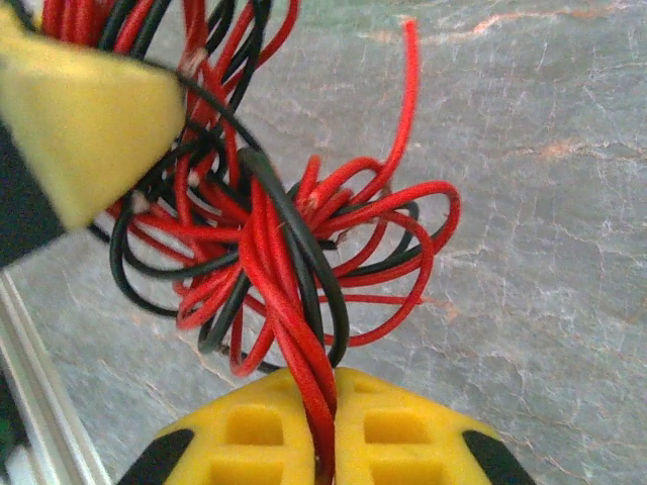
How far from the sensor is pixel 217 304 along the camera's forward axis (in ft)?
0.313

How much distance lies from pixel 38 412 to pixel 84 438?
6.4 centimetres

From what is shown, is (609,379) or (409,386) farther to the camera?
(409,386)

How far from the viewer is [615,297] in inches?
7.72

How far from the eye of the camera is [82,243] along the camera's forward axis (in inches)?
15.06

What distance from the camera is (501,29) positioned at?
0.271 metres

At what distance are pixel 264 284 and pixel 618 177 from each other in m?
0.225

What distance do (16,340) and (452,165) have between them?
420 millimetres

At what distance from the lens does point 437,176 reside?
256 mm

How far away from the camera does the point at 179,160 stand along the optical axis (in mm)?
108

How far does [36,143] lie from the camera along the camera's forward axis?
73 mm

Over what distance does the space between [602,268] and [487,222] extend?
61 mm

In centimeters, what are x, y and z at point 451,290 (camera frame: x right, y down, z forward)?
(7.2, 3.0, 22.9)

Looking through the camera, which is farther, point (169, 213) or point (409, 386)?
point (409, 386)

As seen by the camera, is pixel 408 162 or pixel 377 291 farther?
pixel 408 162

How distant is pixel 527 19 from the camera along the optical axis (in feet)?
0.874

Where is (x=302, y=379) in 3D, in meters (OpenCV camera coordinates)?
(-0.004, 0.025, 0.069)

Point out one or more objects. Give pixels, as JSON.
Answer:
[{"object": "cables", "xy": [303, 232]}]
